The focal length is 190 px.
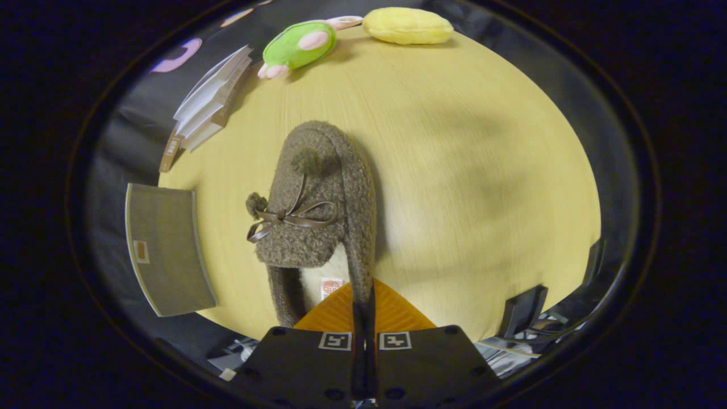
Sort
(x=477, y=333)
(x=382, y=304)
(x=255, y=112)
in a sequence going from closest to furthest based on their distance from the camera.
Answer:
(x=382, y=304), (x=477, y=333), (x=255, y=112)

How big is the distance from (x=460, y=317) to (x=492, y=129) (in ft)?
0.832

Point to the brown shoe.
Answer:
[318, 210]

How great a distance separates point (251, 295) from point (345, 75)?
0.412 m

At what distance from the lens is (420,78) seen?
0.617ft

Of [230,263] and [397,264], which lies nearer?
[397,264]

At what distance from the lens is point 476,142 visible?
17.1cm

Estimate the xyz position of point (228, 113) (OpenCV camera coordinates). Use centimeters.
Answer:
(-31.1, -25.1, 26.3)

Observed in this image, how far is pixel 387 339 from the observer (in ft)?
0.201

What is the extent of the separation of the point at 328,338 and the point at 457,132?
234 millimetres

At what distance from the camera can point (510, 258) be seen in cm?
15.4

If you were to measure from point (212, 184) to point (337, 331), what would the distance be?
344 millimetres

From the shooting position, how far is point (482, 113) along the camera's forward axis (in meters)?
0.170

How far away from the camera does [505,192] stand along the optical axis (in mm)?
161

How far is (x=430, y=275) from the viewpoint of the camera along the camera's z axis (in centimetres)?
17.0

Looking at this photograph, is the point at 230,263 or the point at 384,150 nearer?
the point at 384,150

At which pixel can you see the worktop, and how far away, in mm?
(471, 170), 171 mm

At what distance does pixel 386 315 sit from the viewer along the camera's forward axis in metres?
0.091

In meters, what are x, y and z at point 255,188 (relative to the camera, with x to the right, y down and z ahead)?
(-0.157, -0.037, 0.221)
